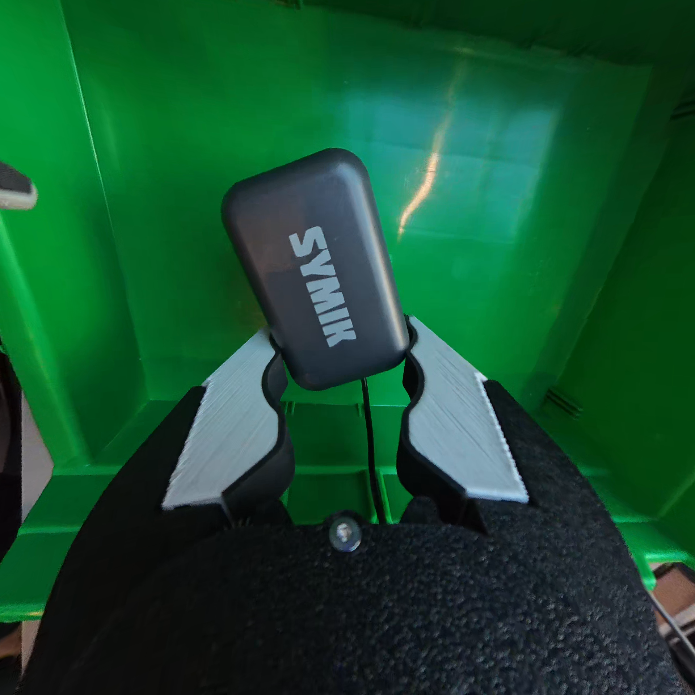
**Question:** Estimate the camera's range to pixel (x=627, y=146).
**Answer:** Its depth is about 14.1 centimeters.

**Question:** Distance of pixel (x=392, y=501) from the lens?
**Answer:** Depth: 13.5 centimeters.

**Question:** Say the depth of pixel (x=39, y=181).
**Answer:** 10.6 centimeters.

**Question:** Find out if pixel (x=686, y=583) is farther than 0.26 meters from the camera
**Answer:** Yes.

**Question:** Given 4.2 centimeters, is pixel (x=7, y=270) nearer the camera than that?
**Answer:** No.

